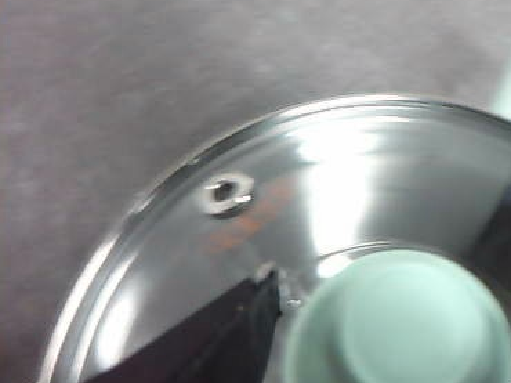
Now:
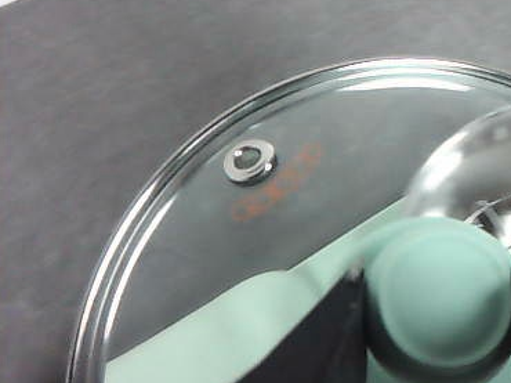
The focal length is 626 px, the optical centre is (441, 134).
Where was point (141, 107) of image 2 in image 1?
out of view
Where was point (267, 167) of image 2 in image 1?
moved
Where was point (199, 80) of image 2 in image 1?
out of view
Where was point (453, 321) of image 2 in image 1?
moved
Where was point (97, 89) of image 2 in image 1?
out of view
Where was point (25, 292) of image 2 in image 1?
out of view
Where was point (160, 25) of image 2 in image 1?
out of view
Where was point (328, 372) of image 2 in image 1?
on the gripper
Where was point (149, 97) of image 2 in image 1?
out of view
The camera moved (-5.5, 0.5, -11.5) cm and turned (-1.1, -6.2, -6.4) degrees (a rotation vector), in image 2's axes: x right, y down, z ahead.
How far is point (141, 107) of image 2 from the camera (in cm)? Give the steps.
In image 1: out of view, so can't triangulate
Estimated depth ≈ 43.5 cm
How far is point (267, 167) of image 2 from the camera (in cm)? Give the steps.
In image 1: it moved, so can't triangulate
Estimated depth ≈ 18.0 cm
